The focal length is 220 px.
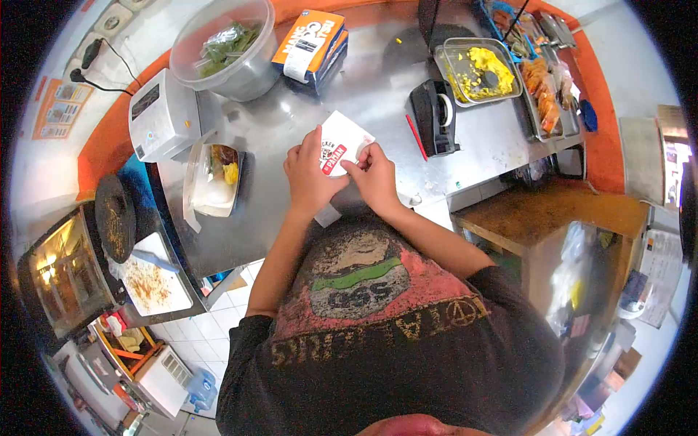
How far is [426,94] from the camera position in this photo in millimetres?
472

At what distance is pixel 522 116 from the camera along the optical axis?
0.59 m

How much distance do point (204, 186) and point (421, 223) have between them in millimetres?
574

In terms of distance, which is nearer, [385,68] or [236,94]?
[236,94]

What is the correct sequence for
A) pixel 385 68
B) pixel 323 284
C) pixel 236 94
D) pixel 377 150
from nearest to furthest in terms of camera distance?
pixel 323 284, pixel 377 150, pixel 236 94, pixel 385 68

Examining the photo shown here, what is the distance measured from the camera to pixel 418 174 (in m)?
0.59

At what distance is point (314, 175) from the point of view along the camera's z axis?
0.40 m

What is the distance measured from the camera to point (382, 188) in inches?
15.21

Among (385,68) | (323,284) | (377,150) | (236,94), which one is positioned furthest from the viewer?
(385,68)

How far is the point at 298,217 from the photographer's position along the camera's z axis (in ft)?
1.30

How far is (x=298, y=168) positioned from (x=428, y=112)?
1.124 feet

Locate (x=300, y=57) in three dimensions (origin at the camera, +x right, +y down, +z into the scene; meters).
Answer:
(-0.118, -0.336, 0.389)

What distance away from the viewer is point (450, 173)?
591 millimetres

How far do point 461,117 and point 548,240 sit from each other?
0.71 meters

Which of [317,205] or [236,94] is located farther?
[236,94]

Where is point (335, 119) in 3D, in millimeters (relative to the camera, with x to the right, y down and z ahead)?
(-39, -193, 438)

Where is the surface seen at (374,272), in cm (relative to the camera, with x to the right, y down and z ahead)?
(2.5, 7.7, 28.1)

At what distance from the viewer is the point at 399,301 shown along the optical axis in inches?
8.85

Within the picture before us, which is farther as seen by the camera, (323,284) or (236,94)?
(236,94)

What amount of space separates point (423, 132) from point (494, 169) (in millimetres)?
272

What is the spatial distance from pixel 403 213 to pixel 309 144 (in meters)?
0.22

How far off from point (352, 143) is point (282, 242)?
23.5 centimetres

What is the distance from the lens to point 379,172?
0.39 metres
